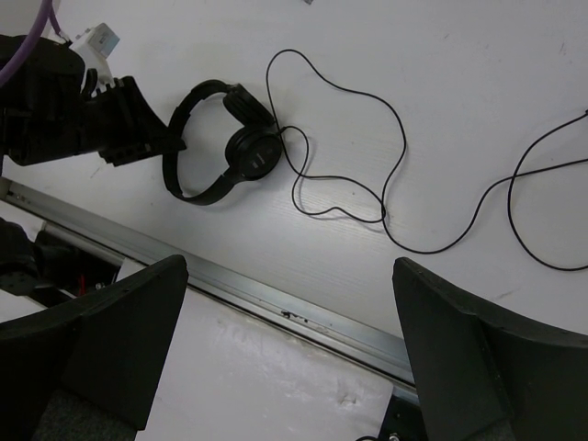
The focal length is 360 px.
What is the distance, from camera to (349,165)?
1.413 ft

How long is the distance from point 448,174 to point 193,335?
0.367 meters

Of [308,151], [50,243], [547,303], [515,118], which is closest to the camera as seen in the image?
[547,303]

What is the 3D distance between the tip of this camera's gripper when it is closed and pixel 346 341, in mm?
283

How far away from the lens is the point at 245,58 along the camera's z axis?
0.512m

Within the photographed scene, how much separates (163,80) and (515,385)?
0.614 meters

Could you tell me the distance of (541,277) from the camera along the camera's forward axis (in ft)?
1.123

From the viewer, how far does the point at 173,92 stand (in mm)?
553

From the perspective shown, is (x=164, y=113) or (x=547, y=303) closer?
(x=547, y=303)

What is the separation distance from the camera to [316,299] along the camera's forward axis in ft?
1.379

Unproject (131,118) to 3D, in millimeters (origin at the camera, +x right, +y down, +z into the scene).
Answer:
(-199, -117, 418)

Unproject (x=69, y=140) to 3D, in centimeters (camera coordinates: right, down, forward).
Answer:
(-23.8, -8.0, 36.5)

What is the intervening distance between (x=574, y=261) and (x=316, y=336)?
0.885 feet

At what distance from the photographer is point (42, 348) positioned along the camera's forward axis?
6.8 cm

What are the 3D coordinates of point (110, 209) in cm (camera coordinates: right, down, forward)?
(-30.1, -1.4, 56.4)

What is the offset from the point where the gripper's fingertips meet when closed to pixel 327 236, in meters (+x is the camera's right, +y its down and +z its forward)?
(0.036, 0.003, 0.278)

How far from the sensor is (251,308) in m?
0.451

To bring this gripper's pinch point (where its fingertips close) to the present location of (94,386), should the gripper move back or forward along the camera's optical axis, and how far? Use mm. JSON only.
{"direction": "back", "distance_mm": 64}

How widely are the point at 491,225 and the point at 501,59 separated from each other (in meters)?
0.183

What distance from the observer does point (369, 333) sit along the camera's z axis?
39.2 cm

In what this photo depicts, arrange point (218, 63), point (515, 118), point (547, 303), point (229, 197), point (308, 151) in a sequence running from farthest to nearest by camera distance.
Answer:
point (218, 63)
point (229, 197)
point (308, 151)
point (515, 118)
point (547, 303)

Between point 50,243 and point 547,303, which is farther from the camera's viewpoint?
point 50,243

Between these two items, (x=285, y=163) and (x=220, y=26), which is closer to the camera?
(x=285, y=163)

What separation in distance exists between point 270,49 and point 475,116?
0.286 metres

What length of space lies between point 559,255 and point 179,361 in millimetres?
449

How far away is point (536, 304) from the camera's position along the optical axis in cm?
34.0

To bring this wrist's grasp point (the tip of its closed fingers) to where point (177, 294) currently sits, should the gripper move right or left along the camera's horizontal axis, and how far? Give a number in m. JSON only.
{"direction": "left", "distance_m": 0.042}
